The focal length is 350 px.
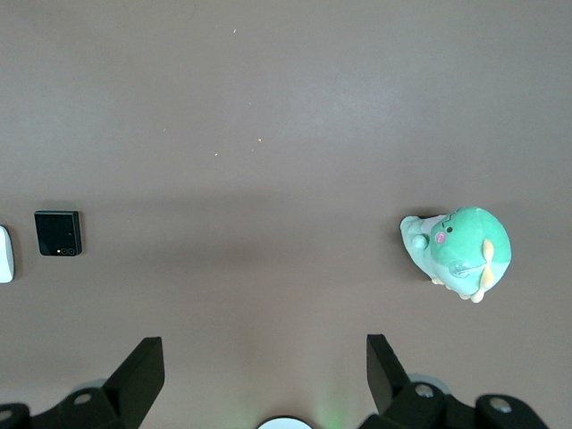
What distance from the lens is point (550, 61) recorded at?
0.566 m

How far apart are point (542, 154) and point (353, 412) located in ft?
2.006

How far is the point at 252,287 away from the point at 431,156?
15.82 inches

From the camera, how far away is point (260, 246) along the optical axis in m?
0.642

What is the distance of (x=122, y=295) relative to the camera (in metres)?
0.669

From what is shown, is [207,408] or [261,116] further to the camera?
[207,408]

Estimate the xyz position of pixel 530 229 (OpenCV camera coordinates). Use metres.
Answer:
(0.442, 0.024, 0.625)

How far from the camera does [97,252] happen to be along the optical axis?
2.137 feet

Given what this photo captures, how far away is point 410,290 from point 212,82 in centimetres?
51.9

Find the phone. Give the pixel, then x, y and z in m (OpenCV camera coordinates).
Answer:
(58,232), at (-0.419, 0.031, 0.626)

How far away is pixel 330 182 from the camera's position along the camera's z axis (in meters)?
0.616

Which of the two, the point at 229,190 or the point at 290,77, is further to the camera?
the point at 229,190

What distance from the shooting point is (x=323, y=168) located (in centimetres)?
61.1

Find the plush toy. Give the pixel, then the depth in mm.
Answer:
(457, 251), 464 mm

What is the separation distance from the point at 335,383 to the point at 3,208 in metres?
0.723

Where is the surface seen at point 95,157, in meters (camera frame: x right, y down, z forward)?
(-0.345, -0.104, 0.615)

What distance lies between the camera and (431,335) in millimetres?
673

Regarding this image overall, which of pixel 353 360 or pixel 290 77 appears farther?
pixel 353 360

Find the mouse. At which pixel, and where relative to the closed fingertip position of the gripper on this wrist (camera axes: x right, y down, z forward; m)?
(4, 254), offset (-0.510, 0.011, 0.466)

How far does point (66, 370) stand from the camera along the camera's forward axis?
70.6cm
